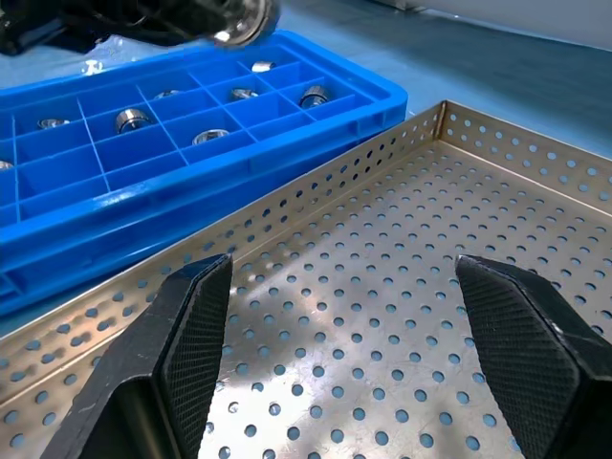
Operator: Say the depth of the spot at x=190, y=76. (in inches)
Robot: Roughly 15.7 inches.
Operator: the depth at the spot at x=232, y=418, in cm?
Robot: It's about 18.4 centimeters away.
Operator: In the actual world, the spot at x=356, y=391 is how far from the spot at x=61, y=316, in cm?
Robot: My estimate is 15.1 centimeters.
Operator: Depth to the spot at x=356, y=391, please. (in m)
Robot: It's roughly 0.192 meters from the lens.
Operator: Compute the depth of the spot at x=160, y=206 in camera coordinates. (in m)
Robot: It's 0.232 meters away.
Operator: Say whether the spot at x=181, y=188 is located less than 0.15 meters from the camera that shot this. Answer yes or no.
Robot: no
